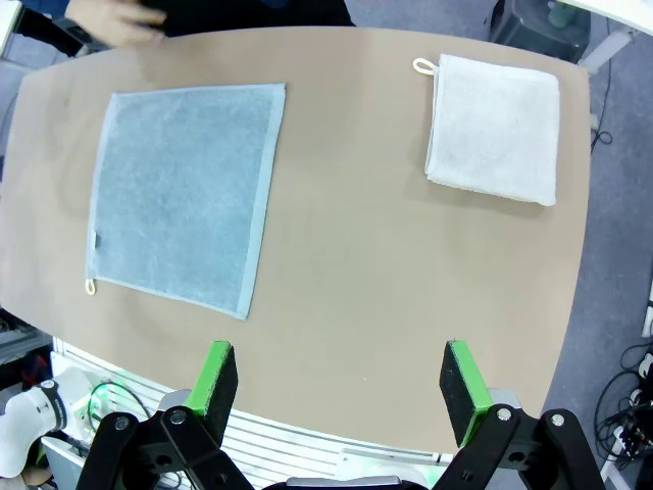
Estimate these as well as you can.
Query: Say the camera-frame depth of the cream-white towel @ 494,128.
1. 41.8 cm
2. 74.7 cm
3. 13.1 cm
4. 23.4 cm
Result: 1
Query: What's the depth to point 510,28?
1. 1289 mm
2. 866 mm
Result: 2
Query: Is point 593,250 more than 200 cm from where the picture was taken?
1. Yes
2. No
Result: 2
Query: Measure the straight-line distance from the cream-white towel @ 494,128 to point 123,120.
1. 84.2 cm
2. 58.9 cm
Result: 2
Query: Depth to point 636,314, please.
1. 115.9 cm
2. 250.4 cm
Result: 1
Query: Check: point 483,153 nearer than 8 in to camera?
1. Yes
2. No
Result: 2
